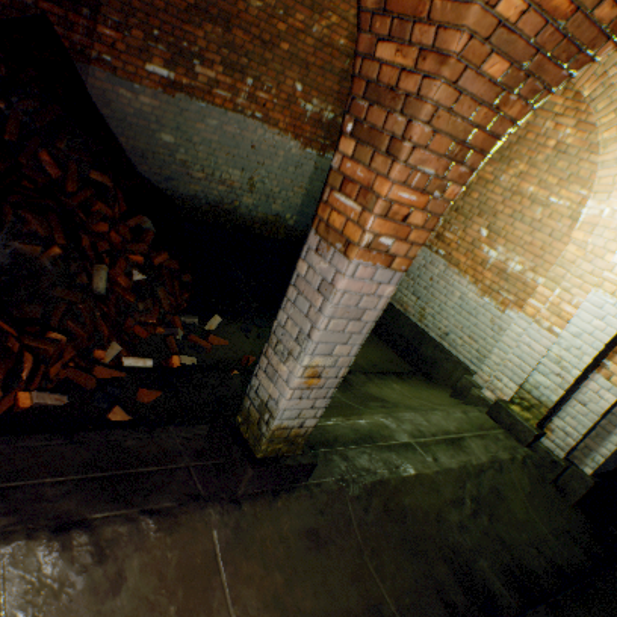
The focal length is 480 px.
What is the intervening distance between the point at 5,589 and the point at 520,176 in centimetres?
728

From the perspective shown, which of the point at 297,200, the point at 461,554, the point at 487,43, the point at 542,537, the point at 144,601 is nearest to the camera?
the point at 487,43

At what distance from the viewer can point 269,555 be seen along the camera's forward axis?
3.15 m

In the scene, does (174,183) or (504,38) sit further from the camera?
(174,183)

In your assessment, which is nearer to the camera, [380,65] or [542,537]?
[380,65]

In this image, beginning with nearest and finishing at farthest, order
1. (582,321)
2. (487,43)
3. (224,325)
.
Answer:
(487,43), (582,321), (224,325)

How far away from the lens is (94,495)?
277cm

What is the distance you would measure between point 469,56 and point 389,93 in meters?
0.41

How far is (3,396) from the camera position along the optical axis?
334cm

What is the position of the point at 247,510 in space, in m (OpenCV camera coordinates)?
(-0.43, 1.42, 3.22)

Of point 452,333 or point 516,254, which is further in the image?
point 452,333

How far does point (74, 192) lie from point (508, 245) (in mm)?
5566

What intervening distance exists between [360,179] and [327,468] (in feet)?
7.76

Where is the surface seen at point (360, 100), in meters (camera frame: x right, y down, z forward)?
(0.26, -1.08, 2.79)

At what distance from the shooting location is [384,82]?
2636 millimetres

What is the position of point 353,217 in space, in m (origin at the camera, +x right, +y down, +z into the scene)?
(0.23, -0.49, 2.81)

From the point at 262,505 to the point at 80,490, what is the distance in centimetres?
125

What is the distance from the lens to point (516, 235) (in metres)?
7.03

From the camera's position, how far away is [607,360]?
558 cm

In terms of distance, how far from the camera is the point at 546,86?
266cm

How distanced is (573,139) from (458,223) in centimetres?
168

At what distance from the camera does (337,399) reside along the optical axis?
18.5 feet

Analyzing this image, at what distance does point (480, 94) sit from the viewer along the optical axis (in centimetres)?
251
